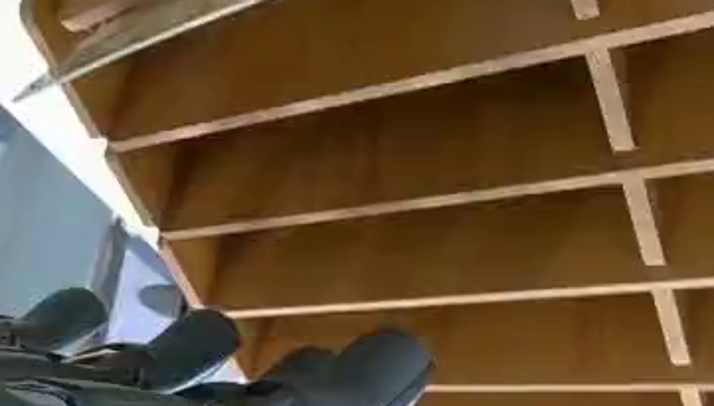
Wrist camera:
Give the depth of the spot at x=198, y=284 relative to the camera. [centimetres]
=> 20.4 centimetres.
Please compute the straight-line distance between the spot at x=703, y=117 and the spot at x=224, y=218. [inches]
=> 3.6 inches.
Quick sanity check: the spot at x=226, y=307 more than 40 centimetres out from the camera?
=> No.
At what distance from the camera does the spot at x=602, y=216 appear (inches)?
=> 7.1 inches.
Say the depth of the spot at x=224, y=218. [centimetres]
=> 18.6 centimetres.
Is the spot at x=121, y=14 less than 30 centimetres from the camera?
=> Yes.
